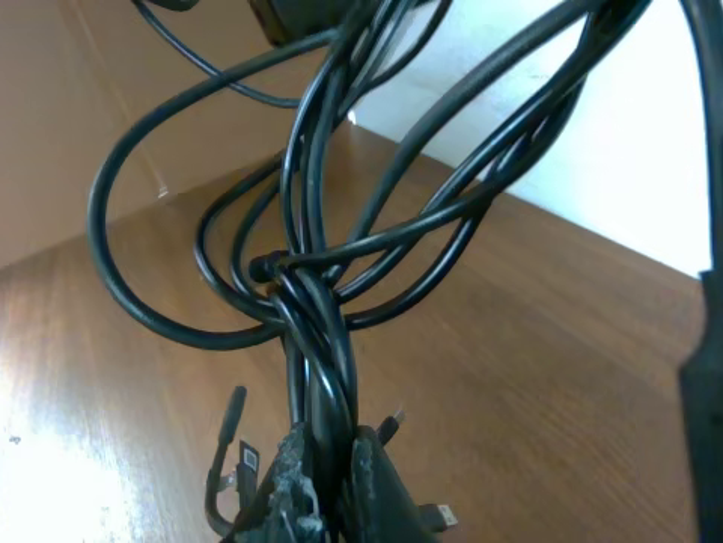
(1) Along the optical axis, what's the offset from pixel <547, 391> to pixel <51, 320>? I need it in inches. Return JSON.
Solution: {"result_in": 9.4}
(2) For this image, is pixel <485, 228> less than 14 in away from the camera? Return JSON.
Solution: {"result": false}
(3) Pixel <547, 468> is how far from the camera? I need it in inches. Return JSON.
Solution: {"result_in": 15.1}
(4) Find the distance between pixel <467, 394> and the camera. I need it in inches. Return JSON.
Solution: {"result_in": 17.8}
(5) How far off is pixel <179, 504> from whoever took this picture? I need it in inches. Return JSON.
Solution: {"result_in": 16.3}
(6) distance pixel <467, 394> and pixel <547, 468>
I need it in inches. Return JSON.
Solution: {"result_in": 3.6}
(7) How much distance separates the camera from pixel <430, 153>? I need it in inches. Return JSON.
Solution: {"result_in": 33.2}
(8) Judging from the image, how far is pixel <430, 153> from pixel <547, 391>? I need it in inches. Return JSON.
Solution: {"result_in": 20.1}
